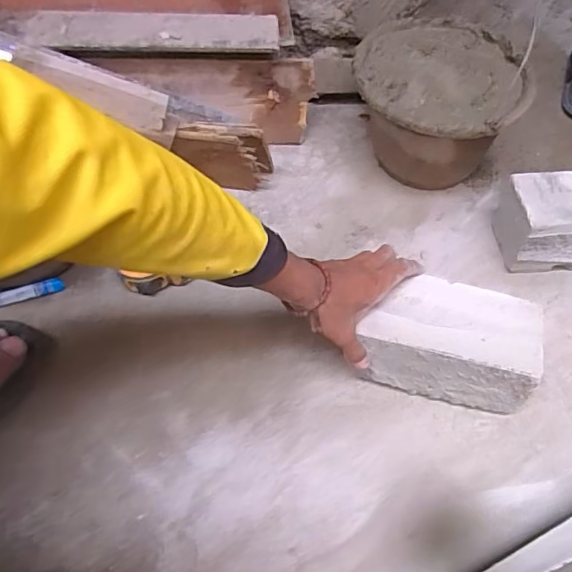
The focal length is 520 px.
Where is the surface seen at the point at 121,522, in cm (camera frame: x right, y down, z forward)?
(-15.4, 22.9, 54.6)

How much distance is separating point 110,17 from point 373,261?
51.5 centimetres

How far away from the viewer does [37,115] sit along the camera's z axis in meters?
0.28

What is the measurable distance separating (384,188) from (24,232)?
1.885ft

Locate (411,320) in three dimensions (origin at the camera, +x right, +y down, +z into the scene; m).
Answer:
(0.137, 0.036, 0.546)

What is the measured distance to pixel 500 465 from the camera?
547 mm

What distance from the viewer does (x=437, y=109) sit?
0.65m

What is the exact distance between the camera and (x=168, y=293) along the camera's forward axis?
69.0cm

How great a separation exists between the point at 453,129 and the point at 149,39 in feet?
1.38

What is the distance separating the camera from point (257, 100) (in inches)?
30.74

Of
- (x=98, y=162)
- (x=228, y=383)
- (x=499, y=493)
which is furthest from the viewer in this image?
(x=228, y=383)

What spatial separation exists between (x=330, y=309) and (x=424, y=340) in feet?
0.36

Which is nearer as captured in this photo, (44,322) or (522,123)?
(44,322)

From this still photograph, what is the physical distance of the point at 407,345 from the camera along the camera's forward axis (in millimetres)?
527

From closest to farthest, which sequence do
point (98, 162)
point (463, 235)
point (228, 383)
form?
point (98, 162) < point (228, 383) < point (463, 235)

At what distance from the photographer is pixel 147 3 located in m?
0.75

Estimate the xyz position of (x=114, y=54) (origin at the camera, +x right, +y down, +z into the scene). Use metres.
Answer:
(-0.225, -0.314, 0.735)

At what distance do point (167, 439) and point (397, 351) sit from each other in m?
0.26

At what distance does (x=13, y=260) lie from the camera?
0.958 ft

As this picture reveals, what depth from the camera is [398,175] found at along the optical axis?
0.76 metres

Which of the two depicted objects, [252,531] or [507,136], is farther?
[507,136]

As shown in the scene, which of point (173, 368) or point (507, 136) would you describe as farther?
point (507, 136)

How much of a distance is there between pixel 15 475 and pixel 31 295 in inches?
8.38
